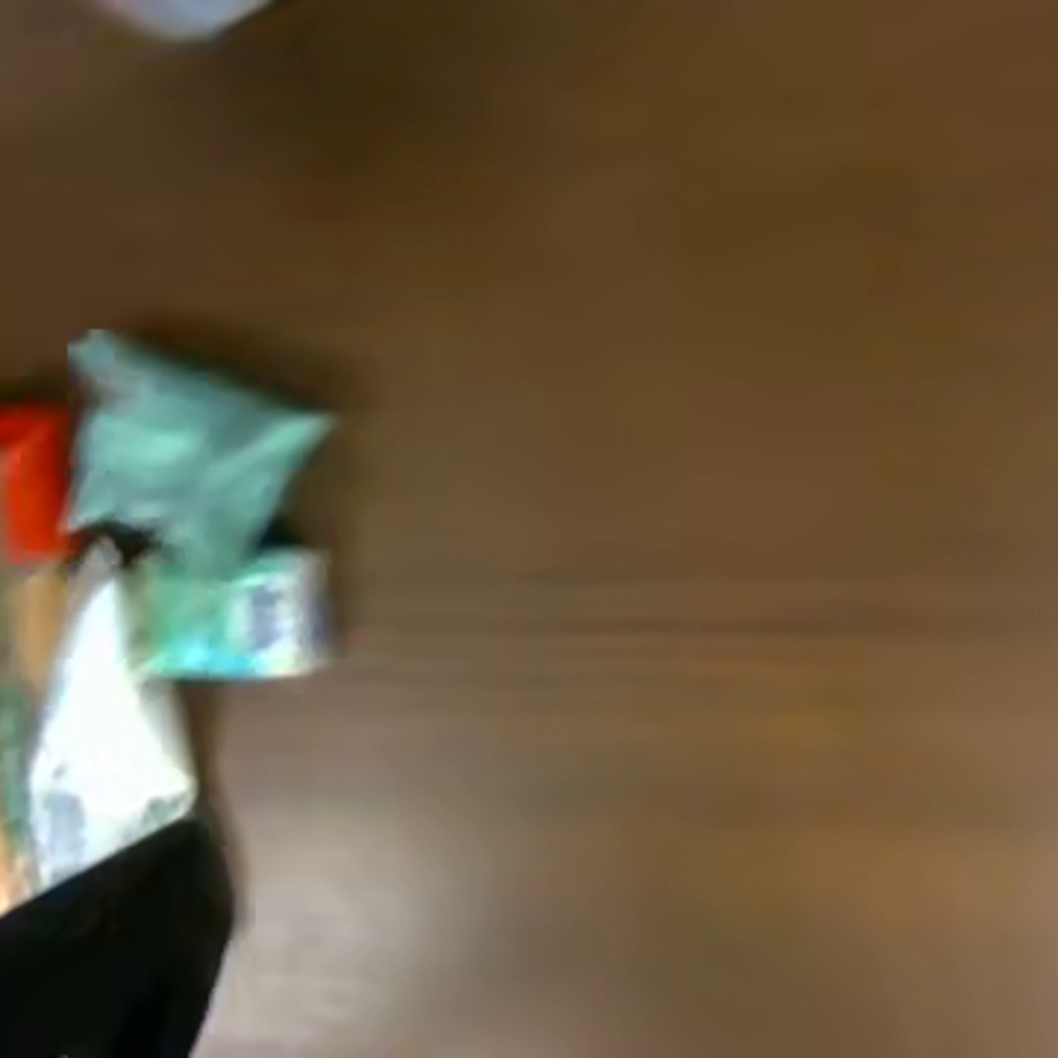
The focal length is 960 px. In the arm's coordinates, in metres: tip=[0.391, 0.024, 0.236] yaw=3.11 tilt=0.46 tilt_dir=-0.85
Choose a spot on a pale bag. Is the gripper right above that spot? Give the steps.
Pale bag: at (113, 742)
Going straight down, the gripper lands at: (903, 560)
Offset right in the picture ≈ -0.331 m
Offset up in the picture ≈ -0.092 m
Picture right, in the arm's axes = (cos(yaw), sin(yaw)) = (cos(3.11), sin(3.11)) = (-1.000, 0.032)
Picture up, in the arm's axes = (-sin(yaw), cos(yaw)) = (-0.032, -1.000)
Move = offset right * picture right + offset up * picture up = -0.331 * (-1.000, 0.032) + (-0.092) * (-0.032, -1.000) = (0.334, 0.081) m
Goal = tip + move = (0.391, 0.024) + (0.334, 0.081) = (0.725, 0.105) m
Length of the move = sqrt(0.334^2 + 0.081^2) = 0.344 m
Lined up (within 0.02 m)? 0.344 >= 0.02, so no
